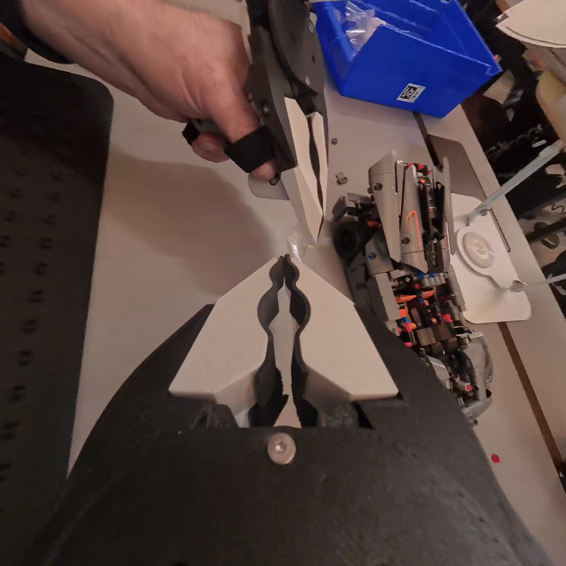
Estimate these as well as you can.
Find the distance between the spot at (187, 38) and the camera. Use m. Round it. 0.15m
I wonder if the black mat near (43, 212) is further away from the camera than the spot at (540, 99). no
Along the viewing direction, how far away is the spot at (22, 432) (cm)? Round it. 15cm
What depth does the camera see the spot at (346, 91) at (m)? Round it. 0.41m
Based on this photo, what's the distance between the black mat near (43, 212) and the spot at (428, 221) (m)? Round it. 0.34m
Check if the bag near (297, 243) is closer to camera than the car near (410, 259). no
